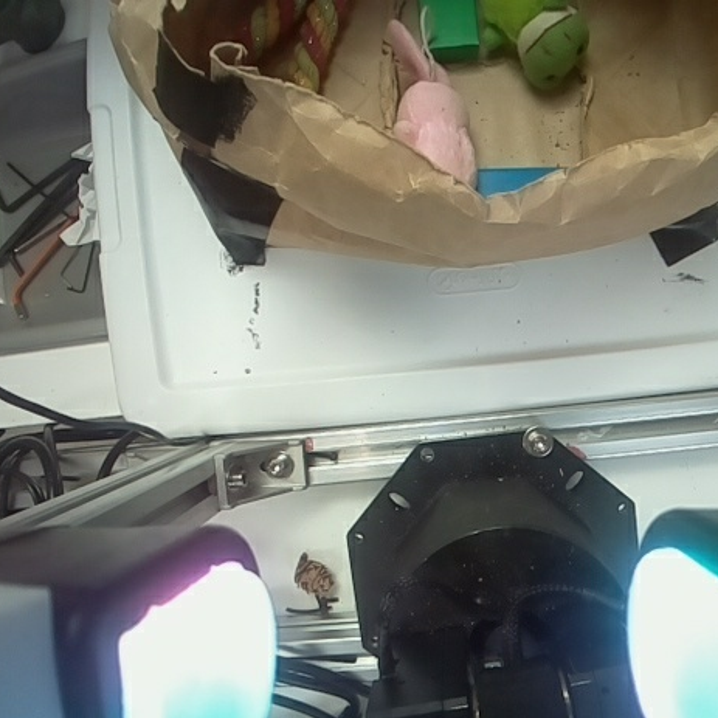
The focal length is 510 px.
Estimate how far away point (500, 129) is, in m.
0.275
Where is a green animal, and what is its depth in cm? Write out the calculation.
Location: (545, 30)
Edge pixels: (483, 44), (586, 44)
Size in pixels = 586 − 483 = 103 px
True size ≈ 5.5 cm
Depth = focal length × true size ÷ size in pixels = 510 × 5.5 ÷ 103 = 27.2 cm
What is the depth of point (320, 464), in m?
0.275
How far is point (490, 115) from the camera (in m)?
0.275
